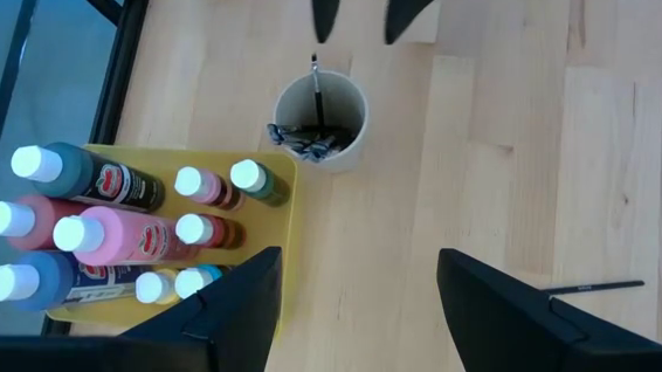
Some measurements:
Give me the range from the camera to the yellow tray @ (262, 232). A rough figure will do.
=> It's about 17 inches away.
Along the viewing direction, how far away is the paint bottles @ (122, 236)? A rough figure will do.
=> 12 inches from the camera.
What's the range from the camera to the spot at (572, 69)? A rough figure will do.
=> That's 17 inches.
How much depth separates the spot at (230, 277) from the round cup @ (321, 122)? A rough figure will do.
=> It's 12 inches farther away.
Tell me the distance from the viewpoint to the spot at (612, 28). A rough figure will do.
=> Looks like 17 inches.
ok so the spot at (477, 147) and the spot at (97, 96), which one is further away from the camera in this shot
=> The spot at (97, 96) is the farther one.
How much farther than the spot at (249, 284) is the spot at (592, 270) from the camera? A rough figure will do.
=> Estimated 12 inches.
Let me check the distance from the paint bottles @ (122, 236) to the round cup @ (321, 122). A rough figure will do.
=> roughly 8 inches
